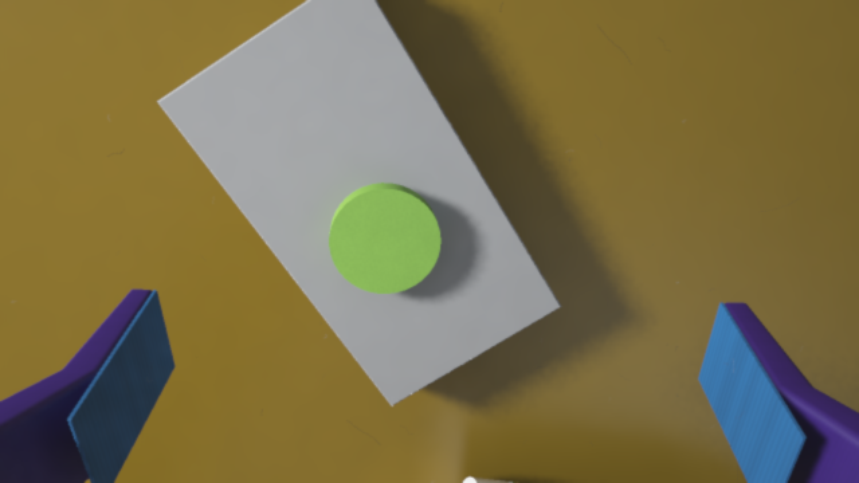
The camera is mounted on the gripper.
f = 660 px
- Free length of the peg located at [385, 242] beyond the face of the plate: 0.7 cm
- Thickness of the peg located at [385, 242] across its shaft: 3.3 cm
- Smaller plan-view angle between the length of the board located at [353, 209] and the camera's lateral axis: 58 deg
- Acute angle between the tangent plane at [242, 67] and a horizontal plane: 0 deg
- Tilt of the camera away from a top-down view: 20 deg
